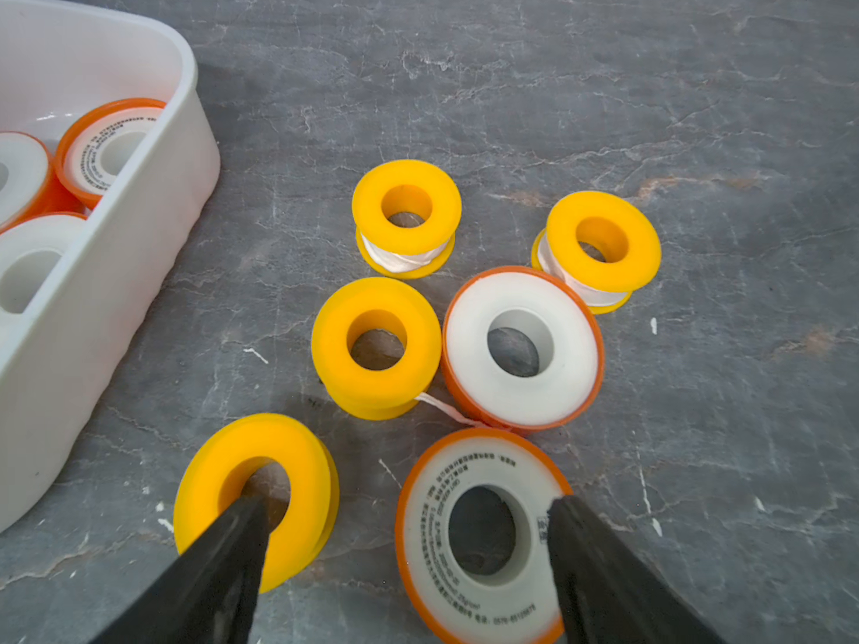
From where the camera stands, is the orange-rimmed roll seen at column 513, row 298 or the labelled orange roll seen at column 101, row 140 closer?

The orange-rimmed roll

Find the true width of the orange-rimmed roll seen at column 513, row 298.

7.3 cm

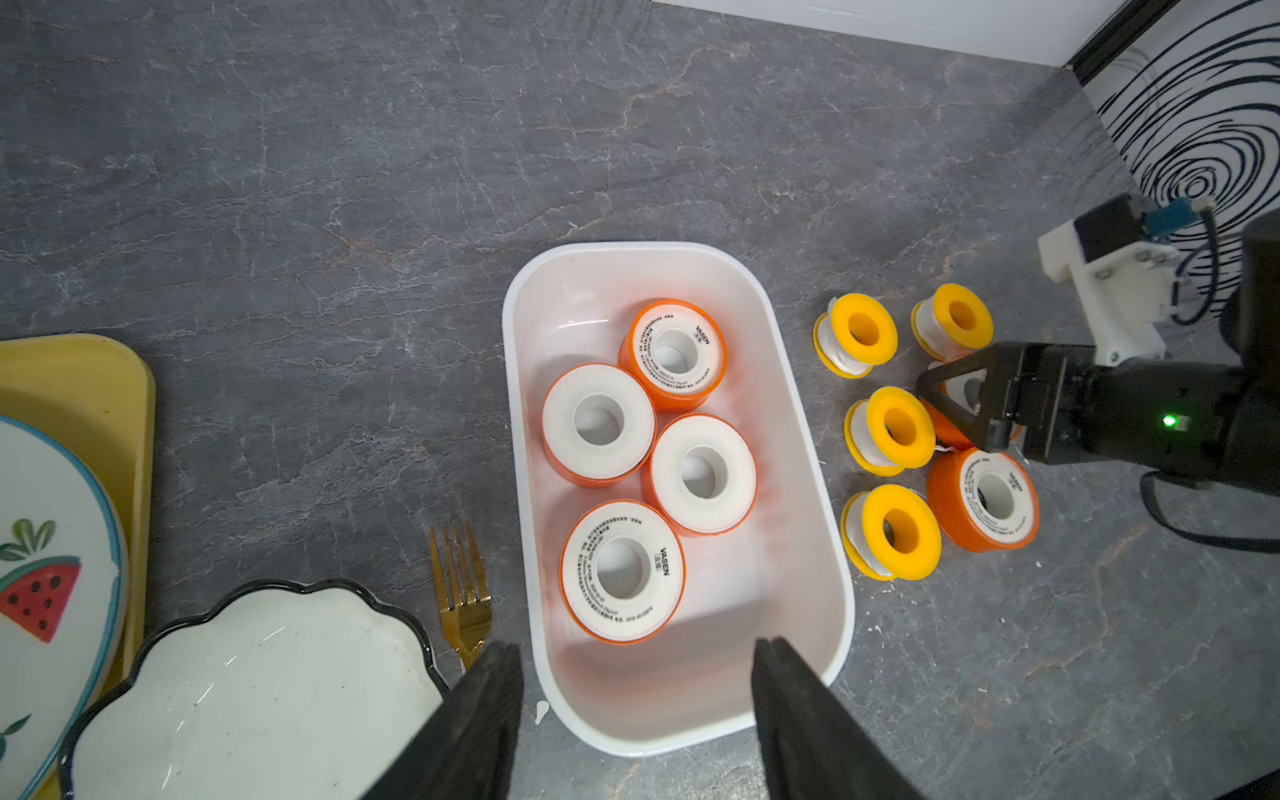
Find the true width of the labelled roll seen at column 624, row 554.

7.0 cm

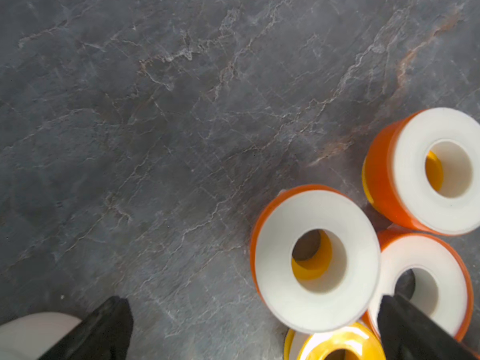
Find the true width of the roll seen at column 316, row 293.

6.9 cm

